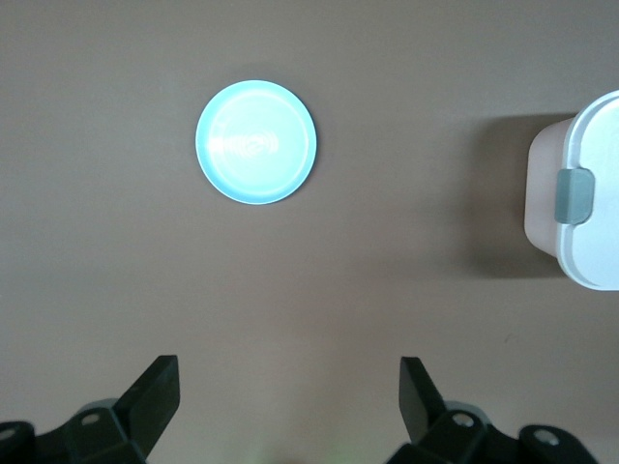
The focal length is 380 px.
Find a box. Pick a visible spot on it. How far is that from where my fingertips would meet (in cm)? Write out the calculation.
Where the fingertips would meet: pixel (288, 377), depth ~ 16.4 cm
Box: pixel (592, 208), depth ~ 43.9 cm
Forward = object depth - fingertip depth = 43.9 - 16.4 = 27.5 cm
Right of the fingertips ~ 34.1 cm
Down from the fingertips ~ -9.5 cm
Straight-line distance = sqrt(forward**2 + right**2 + down**2) = sqrt(27.5**2 + 34.1**2 + (-9.5)**2) = 44.8 cm
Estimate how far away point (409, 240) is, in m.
0.612
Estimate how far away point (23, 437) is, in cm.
9.6
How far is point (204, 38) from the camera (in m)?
0.568
